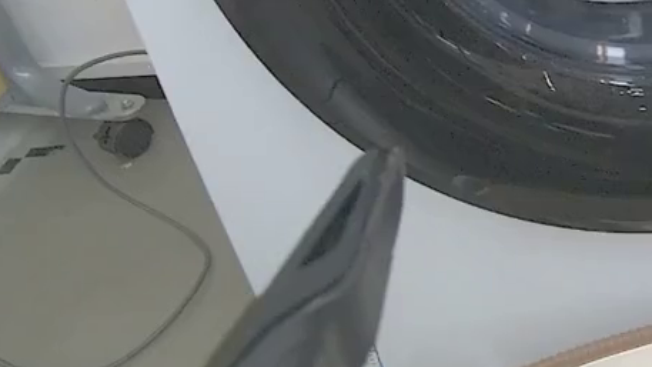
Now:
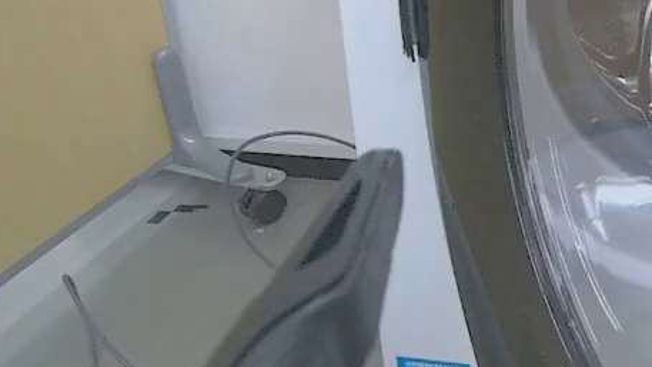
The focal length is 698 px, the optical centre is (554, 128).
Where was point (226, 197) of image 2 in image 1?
[80, 134]
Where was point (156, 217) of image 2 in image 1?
[5, 167]
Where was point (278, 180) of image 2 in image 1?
[137, 106]
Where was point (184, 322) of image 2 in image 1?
[48, 283]
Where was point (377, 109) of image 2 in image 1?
[167, 19]
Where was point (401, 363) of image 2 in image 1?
hidden
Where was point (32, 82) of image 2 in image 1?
out of view
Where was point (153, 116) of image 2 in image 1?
out of view
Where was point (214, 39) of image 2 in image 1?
out of view
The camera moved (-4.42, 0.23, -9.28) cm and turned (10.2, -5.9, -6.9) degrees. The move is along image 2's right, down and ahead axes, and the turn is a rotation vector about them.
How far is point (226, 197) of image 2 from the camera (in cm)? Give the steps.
In image 1: (80, 134)
Lens distortion: small
Corrected for the turn = (80, 134) rotated by (-10.2, 5.9, 6.9) degrees = (170, 205)
Disparity in x = 170 − 226 = -56 px
Pixels from centre = 170 − 554 = -384 px
Depth = (focal length × move right − pixels from centre × move ahead) / disparity = (698 × (-4.42) − (-384) × (-9.28)) / (-56) = (-3085.16 − 3563.52) / (-56) = -6648.68 / (-56) = 118.7 cm
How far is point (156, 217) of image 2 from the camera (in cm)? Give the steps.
In image 1: (5, 167)
Lens distortion: too large to triangulate
Depth by eye ≈ 111.9 cm
